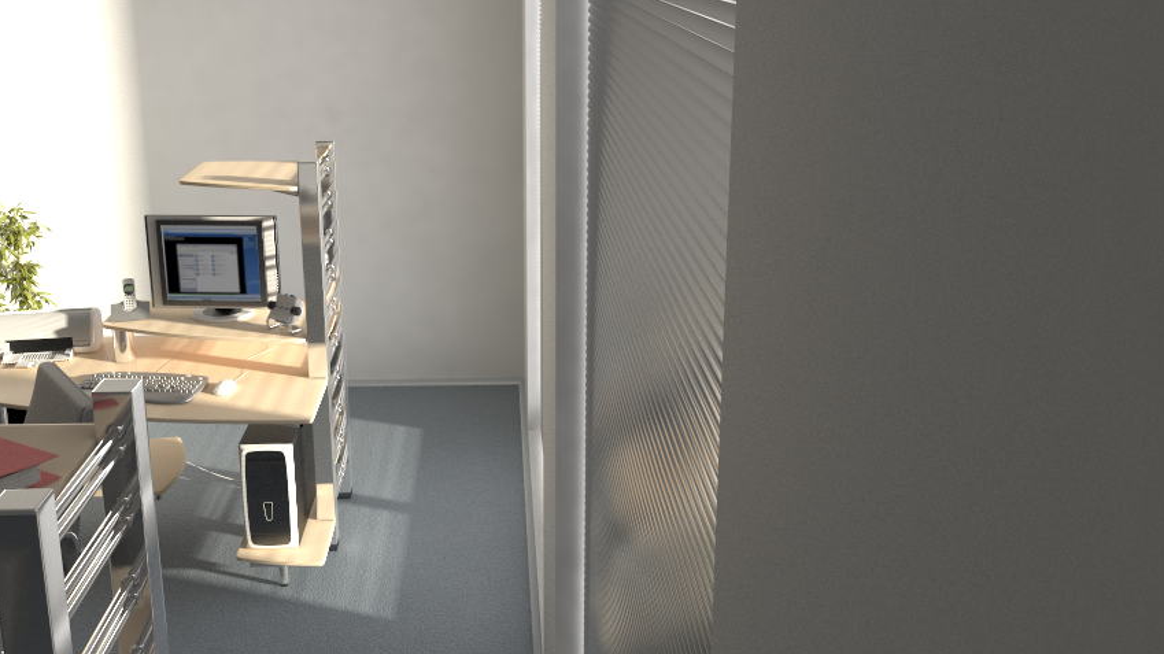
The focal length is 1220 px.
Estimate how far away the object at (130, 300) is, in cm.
485.5
